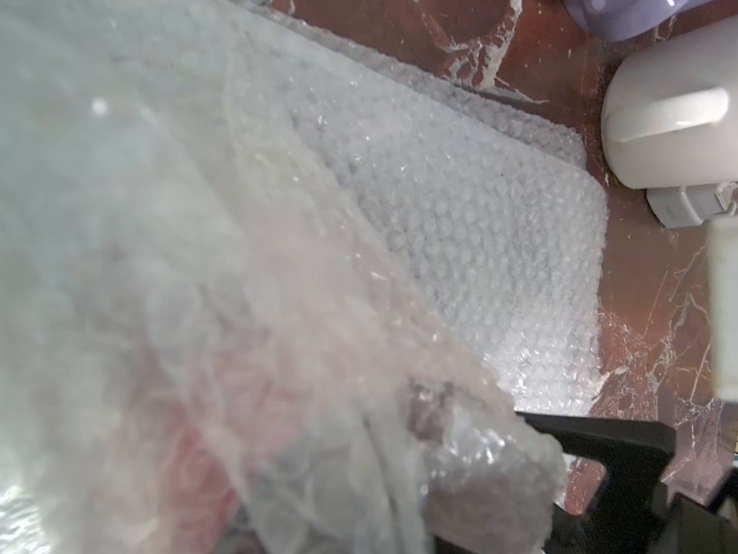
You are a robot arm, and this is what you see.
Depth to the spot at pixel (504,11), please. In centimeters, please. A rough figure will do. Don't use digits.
Twenty-two centimetres.
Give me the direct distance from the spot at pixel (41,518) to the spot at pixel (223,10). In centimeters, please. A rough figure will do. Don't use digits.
Sixteen centimetres.
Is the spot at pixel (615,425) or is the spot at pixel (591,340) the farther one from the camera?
The spot at pixel (591,340).
